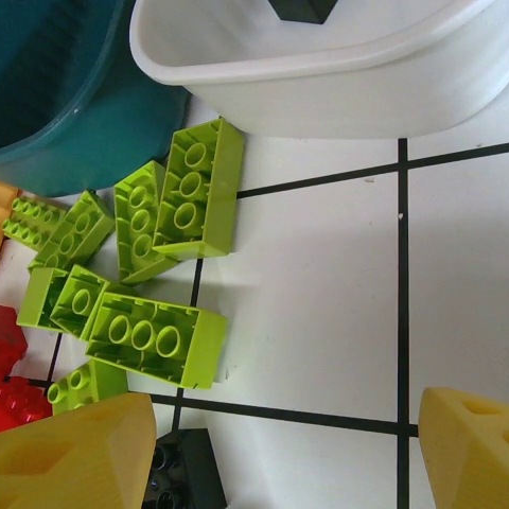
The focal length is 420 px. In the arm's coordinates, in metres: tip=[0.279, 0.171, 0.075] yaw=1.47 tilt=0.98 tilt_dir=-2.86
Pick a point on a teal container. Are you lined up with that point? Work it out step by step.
Teal container: at (59, 126)
Where the gripper would land if lowered straight down: (376, 423)
Gap right in the picture ≈ -0.109 m
Gap up in the picture ≈ 0.127 m
Picture right, in the arm's axes = (cos(yaw), sin(yaw)) = (cos(1.47), sin(1.47)) = (0.101, 0.995)
Picture up, in the arm's axes = (-sin(yaw), cos(yaw)) = (-0.995, 0.101)
Move = gap right × picture right + gap up × picture up = -0.109 × (0.101, 0.995) + 0.127 × (-0.995, 0.101) = (-0.137, -0.096) m
New position = tip + move = (0.279, 0.171) + (-0.137, -0.096) = (0.142, 0.075) m
Length of the move = √((-0.137)² + (-0.096)²) = 0.167 m
Lined up (within 0.02 m)? 0.167 ≥ 0.02, so no
